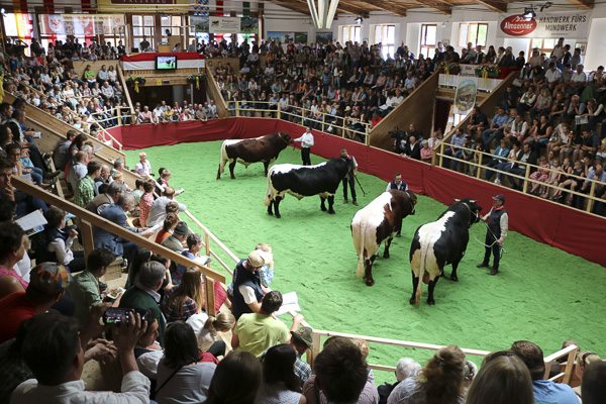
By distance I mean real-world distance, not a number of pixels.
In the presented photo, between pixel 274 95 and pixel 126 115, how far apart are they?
6446mm

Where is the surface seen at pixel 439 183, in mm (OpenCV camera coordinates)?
(3799, -519, 14305)

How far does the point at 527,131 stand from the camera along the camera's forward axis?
14.1 meters

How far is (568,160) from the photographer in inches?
461

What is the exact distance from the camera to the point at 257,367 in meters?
2.80

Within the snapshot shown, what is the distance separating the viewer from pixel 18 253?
3830 millimetres

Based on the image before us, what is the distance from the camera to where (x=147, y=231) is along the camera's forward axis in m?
7.98

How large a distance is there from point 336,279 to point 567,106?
27.8ft

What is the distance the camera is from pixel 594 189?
10.7 meters

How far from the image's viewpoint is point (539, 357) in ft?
12.4

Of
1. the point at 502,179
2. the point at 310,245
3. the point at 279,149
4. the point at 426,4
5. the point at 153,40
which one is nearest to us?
the point at 310,245

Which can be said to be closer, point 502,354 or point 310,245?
point 502,354

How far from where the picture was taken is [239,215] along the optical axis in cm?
1305

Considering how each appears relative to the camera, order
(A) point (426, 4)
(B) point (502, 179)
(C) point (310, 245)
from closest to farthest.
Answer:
(C) point (310, 245)
(B) point (502, 179)
(A) point (426, 4)

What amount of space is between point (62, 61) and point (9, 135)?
15.9 metres

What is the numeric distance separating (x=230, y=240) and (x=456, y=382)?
865 cm

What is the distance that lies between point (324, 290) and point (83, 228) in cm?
480

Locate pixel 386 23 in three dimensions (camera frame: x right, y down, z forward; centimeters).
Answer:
(427, -913, 2639)

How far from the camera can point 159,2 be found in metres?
25.7

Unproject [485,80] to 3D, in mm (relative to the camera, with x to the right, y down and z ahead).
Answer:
(5953, -3974, 16828)

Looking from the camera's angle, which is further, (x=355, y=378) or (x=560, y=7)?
(x=560, y=7)

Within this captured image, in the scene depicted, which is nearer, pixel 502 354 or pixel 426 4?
pixel 502 354

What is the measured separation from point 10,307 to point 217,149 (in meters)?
17.8
